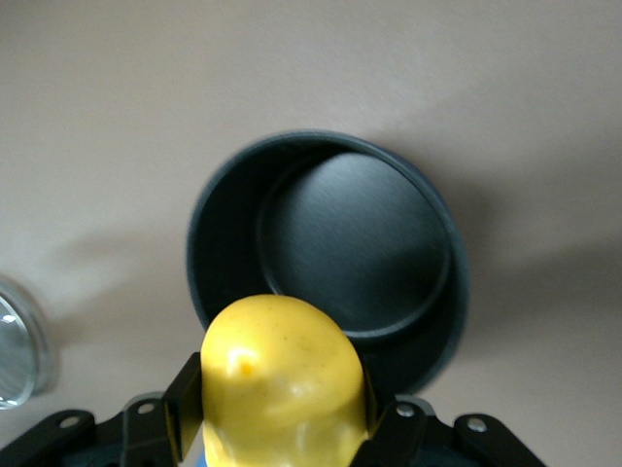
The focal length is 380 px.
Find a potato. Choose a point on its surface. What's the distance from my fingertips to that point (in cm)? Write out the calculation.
Where the fingertips would meet: at (288, 372), depth ~ 16.4 cm
Potato: at (283, 381), depth ~ 12.6 cm
Forward = object depth - fingertip depth = 12.6 - 16.4 = -3.8 cm
Right of the fingertips ~ 0.1 cm
Down from the fingertips ~ -1.0 cm
Distance = sqrt(forward**2 + right**2 + down**2) = sqrt((-3.8)**2 + 0.1**2 + (-1.0)**2) = 3.9 cm
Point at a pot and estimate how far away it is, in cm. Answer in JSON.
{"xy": [355, 253], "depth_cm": 28.0}
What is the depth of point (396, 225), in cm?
26.5
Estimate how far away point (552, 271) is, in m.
0.25
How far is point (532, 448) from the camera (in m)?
0.28
